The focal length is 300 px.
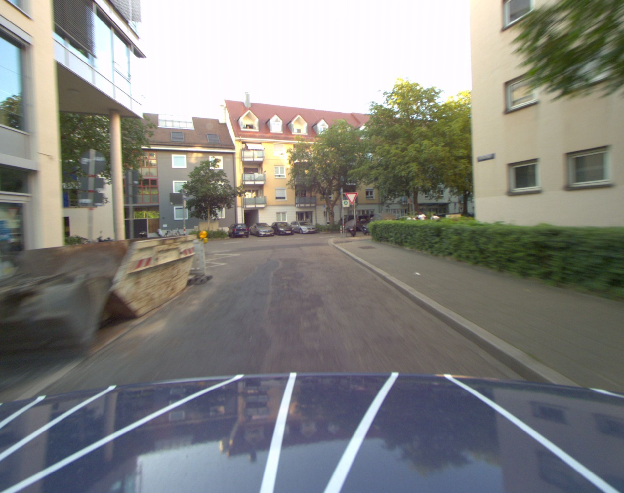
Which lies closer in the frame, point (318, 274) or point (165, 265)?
point (165, 265)

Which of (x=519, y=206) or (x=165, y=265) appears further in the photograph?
(x=519, y=206)

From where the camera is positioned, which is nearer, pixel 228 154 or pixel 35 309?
pixel 35 309

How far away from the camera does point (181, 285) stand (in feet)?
21.8

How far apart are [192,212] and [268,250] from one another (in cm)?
1535

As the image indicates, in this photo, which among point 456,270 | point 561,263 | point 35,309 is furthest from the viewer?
point 456,270

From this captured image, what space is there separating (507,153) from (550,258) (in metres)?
5.74

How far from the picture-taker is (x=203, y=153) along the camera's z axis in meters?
33.3

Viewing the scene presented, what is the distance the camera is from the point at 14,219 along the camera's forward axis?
743 centimetres

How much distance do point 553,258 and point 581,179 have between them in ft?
16.1

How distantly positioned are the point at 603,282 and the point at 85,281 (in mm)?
9214

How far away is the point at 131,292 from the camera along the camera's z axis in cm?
473

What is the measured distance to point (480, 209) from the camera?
11.4 m

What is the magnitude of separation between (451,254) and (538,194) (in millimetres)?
3303

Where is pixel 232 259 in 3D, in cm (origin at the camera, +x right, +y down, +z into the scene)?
(-354, 56, 1319)

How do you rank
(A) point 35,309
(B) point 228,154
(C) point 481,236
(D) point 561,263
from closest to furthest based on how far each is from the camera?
(A) point 35,309, (D) point 561,263, (C) point 481,236, (B) point 228,154

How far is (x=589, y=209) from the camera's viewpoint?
8.65m

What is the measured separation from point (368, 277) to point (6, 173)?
9.67m

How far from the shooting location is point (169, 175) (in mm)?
31939

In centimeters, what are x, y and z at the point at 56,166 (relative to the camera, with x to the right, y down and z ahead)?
(-745, -230, 813)

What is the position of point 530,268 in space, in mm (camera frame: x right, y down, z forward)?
(4453, 430, 6531)

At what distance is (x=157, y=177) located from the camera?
31542 millimetres

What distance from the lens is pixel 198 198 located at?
2689cm
